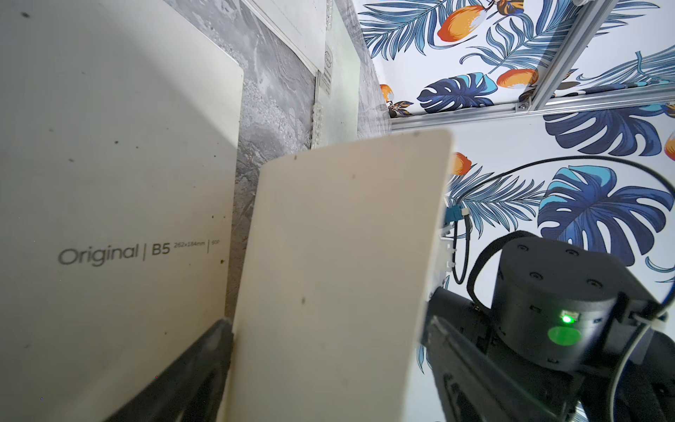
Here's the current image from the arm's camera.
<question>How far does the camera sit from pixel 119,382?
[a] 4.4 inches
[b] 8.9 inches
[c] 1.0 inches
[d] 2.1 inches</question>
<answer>[a] 4.4 inches</answer>
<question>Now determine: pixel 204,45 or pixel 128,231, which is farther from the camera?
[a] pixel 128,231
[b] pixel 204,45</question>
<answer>[b] pixel 204,45</answer>
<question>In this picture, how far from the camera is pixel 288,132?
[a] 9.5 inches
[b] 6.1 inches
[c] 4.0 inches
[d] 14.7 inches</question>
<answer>[a] 9.5 inches</answer>
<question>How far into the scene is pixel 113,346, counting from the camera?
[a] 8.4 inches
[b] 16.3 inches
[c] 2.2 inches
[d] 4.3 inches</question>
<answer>[d] 4.3 inches</answer>
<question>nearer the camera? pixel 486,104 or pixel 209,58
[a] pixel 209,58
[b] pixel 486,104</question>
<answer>[a] pixel 209,58</answer>
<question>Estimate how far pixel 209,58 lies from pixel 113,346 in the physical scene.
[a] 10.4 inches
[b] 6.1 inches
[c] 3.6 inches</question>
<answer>[b] 6.1 inches</answer>
